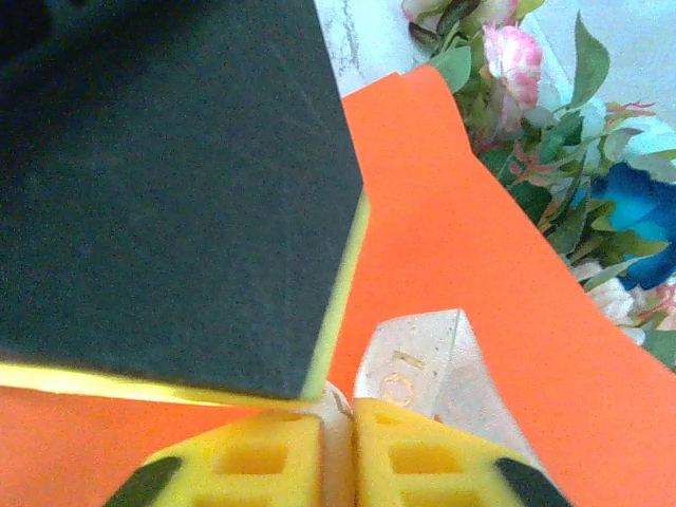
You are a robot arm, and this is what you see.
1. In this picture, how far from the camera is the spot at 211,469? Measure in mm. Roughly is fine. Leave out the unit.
62
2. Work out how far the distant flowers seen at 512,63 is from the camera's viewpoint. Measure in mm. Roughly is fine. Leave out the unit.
233
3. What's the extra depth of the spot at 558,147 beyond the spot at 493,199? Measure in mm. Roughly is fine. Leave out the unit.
49
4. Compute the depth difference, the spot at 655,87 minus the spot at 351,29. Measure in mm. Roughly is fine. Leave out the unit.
66
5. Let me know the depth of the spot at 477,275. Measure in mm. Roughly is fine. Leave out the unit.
173
